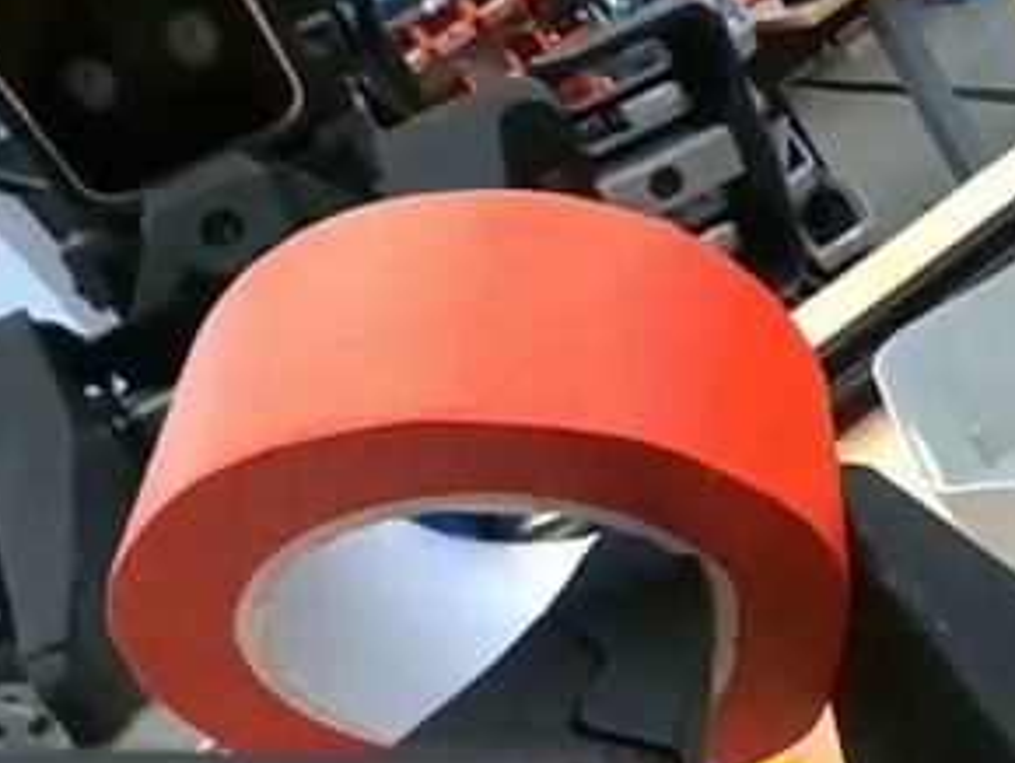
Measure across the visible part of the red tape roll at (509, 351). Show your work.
Real size ≈ 5.3 cm
Edges: (151, 458), (837, 493)
Apparent size = √((837 - 151)² + (493 - 458)²) = 687 px
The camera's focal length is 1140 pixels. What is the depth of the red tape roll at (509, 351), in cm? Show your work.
Distance from the camera = focal length · real size / apparent size = 1140 · 5.3 / 687 = 8.8 cm
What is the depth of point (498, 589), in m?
0.123
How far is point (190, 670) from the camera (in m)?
0.096
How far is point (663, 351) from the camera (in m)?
0.085
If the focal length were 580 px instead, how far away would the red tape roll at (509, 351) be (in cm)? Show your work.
Distance from the camera = focal length · real size / apparent size = 580 · 5.3 / 687 = 4.5 cm
